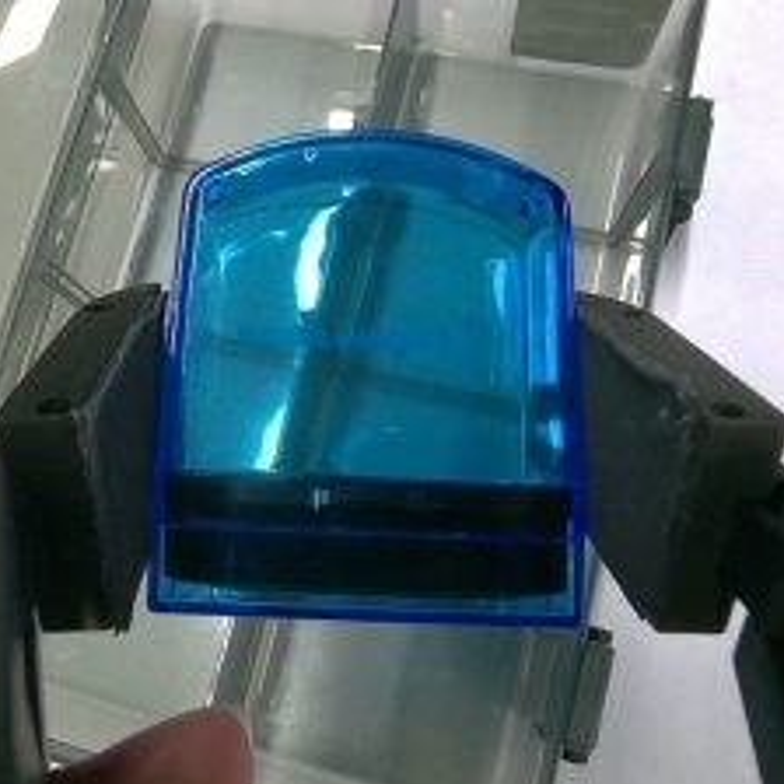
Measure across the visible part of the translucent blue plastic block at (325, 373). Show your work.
Physical size ~ 5.2 cm
Edge pixels: (166, 368), (579, 383)
Size in the image = sqrt((579 - 166)**2 + (383 - 368)**2) = 413 px
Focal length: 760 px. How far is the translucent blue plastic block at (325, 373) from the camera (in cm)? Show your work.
Distance from the camera = focal length * physical size / size in the image = 760 * 5.2 / 413 = 9.6 cm
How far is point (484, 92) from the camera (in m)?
0.208
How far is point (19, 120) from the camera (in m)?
0.222
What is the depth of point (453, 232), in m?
0.096
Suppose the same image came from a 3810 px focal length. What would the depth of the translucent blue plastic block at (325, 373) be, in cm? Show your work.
Distance from the camera = focal length * physical size / size in the image = 3810 * 5.2 / 413 = 48.0 cm
